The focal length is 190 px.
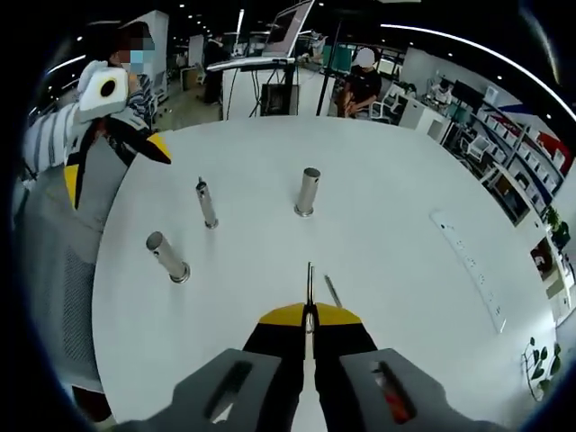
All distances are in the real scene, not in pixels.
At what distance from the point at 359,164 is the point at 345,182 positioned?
0.285 ft

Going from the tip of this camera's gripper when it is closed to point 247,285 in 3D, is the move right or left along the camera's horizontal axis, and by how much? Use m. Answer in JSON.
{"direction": "left", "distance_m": 0.058}

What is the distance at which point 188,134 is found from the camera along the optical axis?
1.261 ft

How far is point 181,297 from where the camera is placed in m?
0.160

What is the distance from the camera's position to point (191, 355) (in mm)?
124

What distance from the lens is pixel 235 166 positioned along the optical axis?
0.314 metres

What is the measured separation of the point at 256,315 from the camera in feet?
0.543

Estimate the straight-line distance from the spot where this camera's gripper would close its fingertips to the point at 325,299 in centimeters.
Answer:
6.9

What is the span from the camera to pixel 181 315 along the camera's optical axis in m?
0.148

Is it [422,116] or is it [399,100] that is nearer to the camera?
[422,116]

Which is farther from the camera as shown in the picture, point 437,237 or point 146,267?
point 437,237

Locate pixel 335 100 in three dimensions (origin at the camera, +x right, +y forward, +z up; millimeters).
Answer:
(408, 1897, 1417)

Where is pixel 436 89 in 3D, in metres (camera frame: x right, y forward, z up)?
(3.002, 2.635, 2.910)

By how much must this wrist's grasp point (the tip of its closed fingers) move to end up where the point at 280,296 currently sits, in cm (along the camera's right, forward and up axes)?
(-2.4, 5.7, -1.5)

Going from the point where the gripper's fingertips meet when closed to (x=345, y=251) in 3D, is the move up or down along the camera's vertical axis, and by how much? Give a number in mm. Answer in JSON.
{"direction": "up", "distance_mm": 24}

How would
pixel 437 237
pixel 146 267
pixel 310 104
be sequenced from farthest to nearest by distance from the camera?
pixel 310 104 > pixel 437 237 > pixel 146 267

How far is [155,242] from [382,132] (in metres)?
0.682

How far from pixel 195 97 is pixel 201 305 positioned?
4.425 meters

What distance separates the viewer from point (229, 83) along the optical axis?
139.5 cm

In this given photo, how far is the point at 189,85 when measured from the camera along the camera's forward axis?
3.152 metres

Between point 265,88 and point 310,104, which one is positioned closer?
point 265,88

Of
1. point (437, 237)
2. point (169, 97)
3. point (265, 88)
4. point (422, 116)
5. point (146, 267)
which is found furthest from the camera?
point (169, 97)

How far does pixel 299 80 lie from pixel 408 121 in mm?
2077

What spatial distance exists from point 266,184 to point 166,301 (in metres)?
0.218

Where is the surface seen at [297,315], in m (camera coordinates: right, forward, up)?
(-0.002, 0.095, -0.051)

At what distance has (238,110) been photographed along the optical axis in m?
1.618

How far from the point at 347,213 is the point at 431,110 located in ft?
11.270
